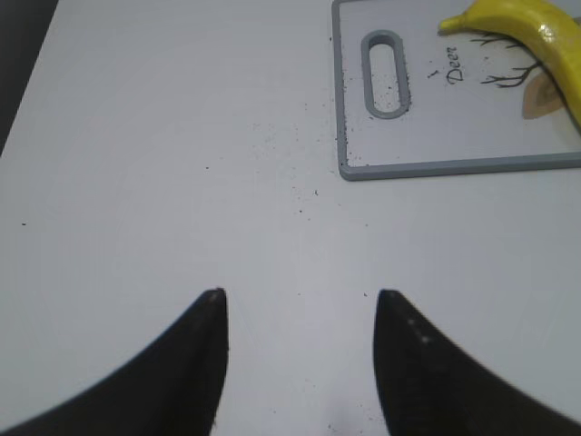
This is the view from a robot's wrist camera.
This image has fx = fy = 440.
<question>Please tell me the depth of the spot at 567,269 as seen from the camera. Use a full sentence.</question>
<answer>Looking through the camera, the spot at 567,269 is about 313 millimeters away.</answer>
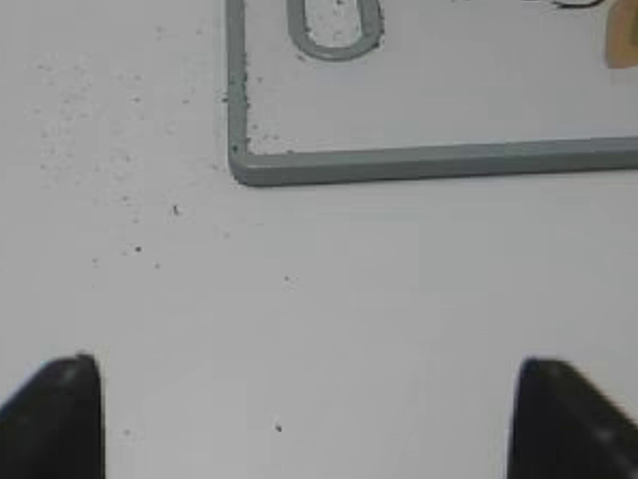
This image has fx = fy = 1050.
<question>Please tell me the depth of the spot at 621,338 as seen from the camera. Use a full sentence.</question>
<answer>Looking through the camera, the spot at 621,338 is about 361 millimeters away.</answer>
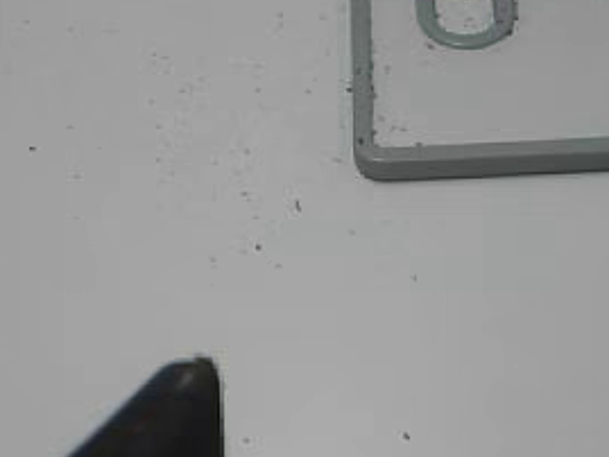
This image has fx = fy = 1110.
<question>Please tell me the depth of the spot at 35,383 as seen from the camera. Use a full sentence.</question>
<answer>Looking through the camera, the spot at 35,383 is about 371 millimeters away.</answer>
